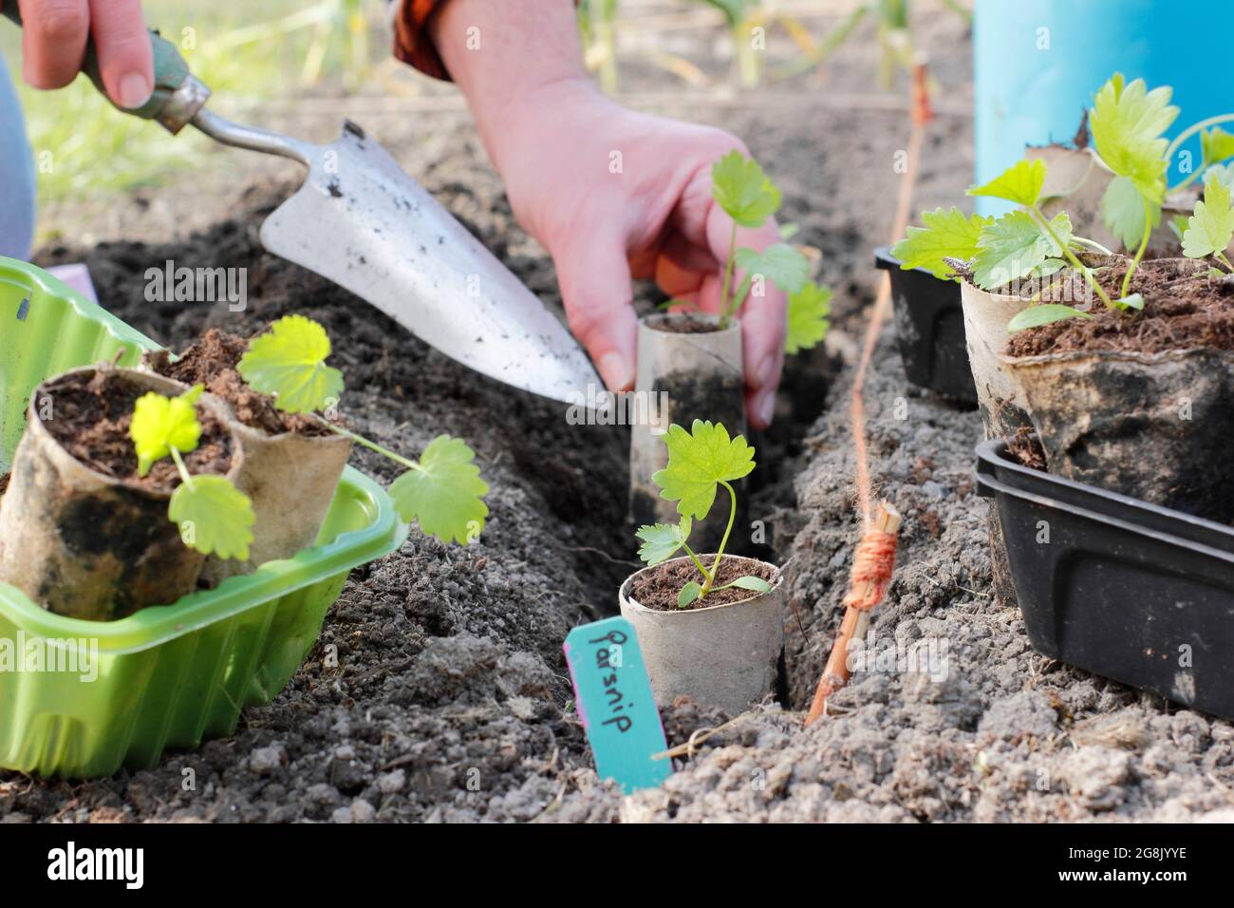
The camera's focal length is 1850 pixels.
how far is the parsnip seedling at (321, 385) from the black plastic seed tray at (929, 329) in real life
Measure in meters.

0.298

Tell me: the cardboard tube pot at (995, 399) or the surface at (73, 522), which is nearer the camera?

surface at (73, 522)

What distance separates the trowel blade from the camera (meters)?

0.738

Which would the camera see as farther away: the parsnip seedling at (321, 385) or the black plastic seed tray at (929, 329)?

black plastic seed tray

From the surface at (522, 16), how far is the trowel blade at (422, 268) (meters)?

0.139

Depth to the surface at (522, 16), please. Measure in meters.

0.805

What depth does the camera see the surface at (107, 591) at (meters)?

0.496

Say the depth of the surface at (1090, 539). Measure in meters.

0.528

